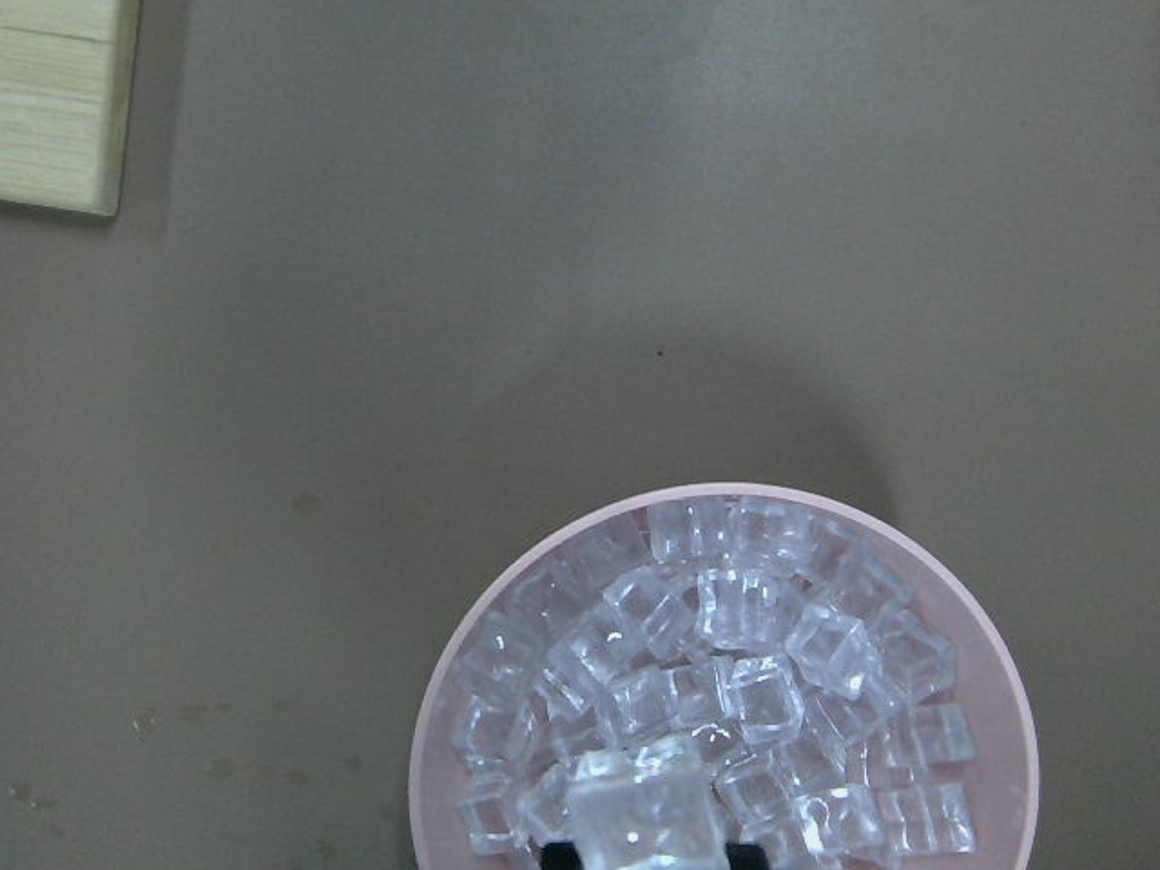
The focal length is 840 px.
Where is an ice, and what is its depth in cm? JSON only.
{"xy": [831, 647], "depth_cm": 28.3}
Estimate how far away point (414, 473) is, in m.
0.353
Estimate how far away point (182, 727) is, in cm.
36.4
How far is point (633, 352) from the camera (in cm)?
34.8
